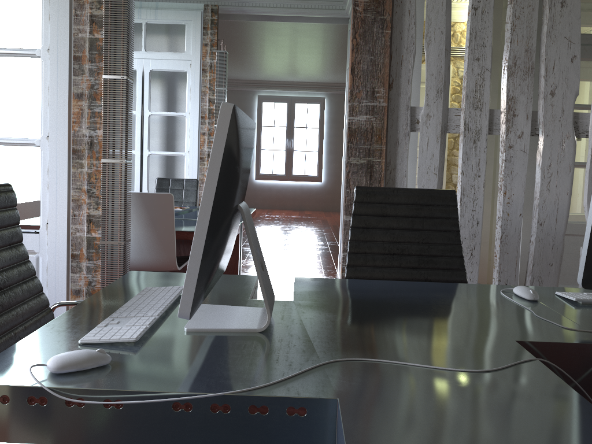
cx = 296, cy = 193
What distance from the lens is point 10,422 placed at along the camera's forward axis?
0.83 meters

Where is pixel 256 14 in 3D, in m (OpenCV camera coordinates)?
(-0.44, -2.03, 5.80)

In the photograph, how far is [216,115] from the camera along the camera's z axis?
5589 mm

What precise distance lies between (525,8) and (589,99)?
4269mm

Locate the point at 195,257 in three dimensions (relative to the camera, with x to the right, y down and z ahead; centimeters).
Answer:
(-19, 12, 95)

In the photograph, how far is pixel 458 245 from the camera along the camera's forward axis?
206 cm

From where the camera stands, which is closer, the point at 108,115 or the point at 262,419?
the point at 262,419

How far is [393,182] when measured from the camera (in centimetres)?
241

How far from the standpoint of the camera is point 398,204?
2.09 metres

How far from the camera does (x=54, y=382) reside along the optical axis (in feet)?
2.76

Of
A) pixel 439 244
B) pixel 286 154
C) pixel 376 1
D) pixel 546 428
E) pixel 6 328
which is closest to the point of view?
pixel 546 428

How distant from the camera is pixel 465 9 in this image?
5777mm

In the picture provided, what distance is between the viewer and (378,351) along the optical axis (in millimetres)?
1039

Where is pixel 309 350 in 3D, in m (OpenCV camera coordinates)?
(0.03, 0.32, 1.03)

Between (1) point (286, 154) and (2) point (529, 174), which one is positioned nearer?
(2) point (529, 174)

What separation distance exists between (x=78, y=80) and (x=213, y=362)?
1943mm

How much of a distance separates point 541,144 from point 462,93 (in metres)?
0.44

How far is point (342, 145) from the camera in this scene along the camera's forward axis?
1211 centimetres

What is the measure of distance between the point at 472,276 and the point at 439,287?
0.92 m

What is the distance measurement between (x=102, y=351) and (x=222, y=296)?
51 centimetres

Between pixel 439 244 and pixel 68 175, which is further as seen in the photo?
pixel 68 175

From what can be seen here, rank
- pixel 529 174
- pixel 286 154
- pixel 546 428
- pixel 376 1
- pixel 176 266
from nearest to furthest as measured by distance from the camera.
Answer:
1. pixel 546 428
2. pixel 376 1
3. pixel 176 266
4. pixel 529 174
5. pixel 286 154

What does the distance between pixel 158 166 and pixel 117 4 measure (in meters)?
3.69
